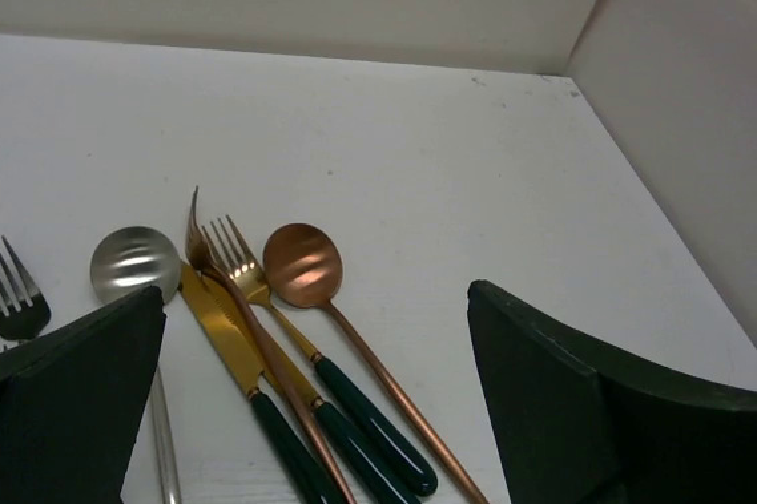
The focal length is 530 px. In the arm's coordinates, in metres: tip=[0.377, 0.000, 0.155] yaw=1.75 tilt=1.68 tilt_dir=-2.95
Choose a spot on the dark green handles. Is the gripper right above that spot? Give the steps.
Dark green handles: pixel (305, 490)
Spot straight below the gripper: (292, 478)
Gap right in the picture ≈ 0.006 m
Gap up in the picture ≈ -0.005 m
Picture right, in the arm's axes = (cos(yaw), sin(yaw)) = (cos(1.75), sin(1.75)) = (-0.178, 0.984)
Picture up, in the arm's axes = (-sin(yaw), cos(yaw)) = (-0.984, -0.178)
Move = gap right × picture right + gap up × picture up = 0.006 × (-0.178, 0.984) + (-0.005) × (-0.984, -0.178) = (0.004, 0.007) m
Target = tip + move = (0.377, 0.000) + (0.004, 0.007) = (0.381, 0.007) m
Length of the move = √(0.004² + 0.007²) = 0.008 m
Lined up (within 0.02 m)? 0.008 < 0.02, so yes
